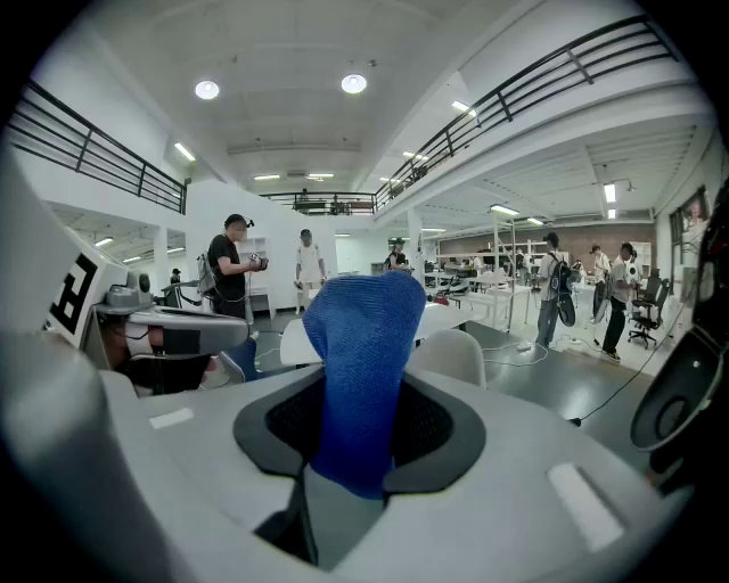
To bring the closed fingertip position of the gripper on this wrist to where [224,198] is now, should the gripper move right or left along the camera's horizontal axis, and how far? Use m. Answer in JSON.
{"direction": "left", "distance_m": 3.370}

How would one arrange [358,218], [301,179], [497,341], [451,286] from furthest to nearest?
[301,179]
[358,218]
[451,286]
[497,341]

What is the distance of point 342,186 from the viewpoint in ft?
29.31

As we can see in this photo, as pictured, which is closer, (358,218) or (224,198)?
(224,198)

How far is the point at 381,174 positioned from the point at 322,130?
3.09 metres

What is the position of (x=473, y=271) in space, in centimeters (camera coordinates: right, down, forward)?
(196.9, -26.8, 276.9)

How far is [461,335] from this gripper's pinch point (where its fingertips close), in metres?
0.76

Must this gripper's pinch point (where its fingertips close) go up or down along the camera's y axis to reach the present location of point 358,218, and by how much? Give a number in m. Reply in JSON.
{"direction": "up", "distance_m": 2.531}

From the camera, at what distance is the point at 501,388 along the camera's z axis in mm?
1147

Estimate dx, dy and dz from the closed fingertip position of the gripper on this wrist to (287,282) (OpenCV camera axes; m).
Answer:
(-1.933, -0.145, 4.121)

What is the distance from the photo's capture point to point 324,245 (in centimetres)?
448.6

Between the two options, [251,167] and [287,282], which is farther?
[251,167]

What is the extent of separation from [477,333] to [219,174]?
9.48 meters

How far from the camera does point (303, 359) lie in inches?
28.12

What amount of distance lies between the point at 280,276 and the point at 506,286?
5.19m

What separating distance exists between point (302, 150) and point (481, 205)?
6.93 meters

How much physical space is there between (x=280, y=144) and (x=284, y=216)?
405.1 cm

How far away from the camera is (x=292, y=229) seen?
4170 mm

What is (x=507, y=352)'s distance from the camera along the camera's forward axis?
1.67 meters

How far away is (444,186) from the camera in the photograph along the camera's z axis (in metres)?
2.77

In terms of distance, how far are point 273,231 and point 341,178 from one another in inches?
244.90

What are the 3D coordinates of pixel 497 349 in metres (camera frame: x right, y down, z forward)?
(1.698, 0.793, 1.789)

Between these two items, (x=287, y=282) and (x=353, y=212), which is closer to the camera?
(x=287, y=282)

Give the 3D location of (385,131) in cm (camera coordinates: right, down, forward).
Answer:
(71.1, -489.3, 432.5)

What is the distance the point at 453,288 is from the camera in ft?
10.22

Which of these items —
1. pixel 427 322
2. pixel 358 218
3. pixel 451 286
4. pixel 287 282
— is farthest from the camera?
pixel 358 218

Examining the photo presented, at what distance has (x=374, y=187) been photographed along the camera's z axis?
7.94 metres
